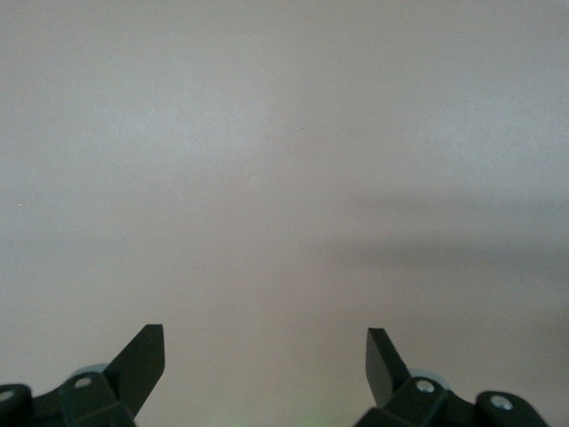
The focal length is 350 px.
**I'm trying to tell which is farther from the camera, the spot at pixel (68, 404) or the spot at pixel (298, 61). Reply in plain English.**
In terms of distance to the camera, between the spot at pixel (68, 404) and the spot at pixel (298, 61) the larger belongs to the spot at pixel (298, 61).

**So which is further, the spot at pixel (319, 398) or the spot at pixel (371, 354)? Reply in plain English.**
Comparing the spot at pixel (371, 354) and the spot at pixel (319, 398), the more distant object is the spot at pixel (319, 398).

**Measure how far the spot at pixel (298, 61) and the spot at pixel (68, 404) are from each other. Answer in cm. Reply in plain English.**
distance from the spot at pixel (298, 61) to the spot at pixel (68, 404) is roughly 57.4 cm

**Say the depth of the spot at pixel (264, 389). Answer in cm. Reply in plain English.**
Along the camera's viewing axis, the spot at pixel (264, 389) is 66.4 cm out.

